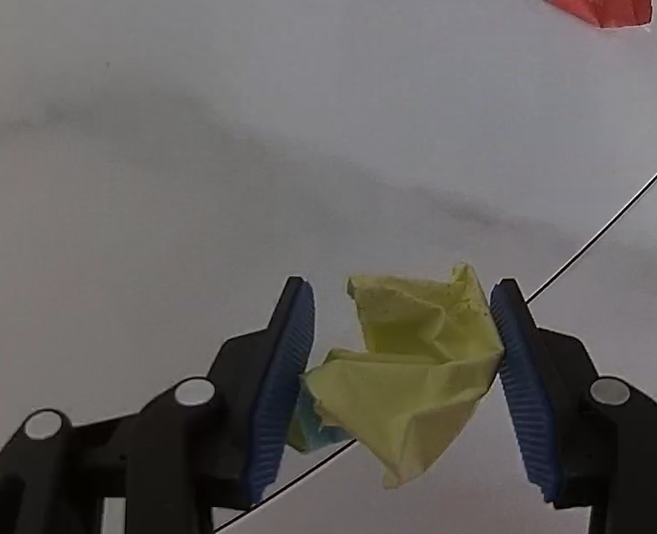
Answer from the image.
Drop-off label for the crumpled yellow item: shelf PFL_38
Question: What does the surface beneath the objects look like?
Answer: It is a pale, smooth surface with grey marble-like veining and a thin dark diagonal line.

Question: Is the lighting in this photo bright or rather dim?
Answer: Rather dim

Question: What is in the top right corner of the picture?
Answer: A piece of red, crumpled material

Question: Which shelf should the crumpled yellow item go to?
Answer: Shelf PFL_38

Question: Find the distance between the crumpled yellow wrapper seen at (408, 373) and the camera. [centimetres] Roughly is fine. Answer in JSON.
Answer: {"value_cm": 10}

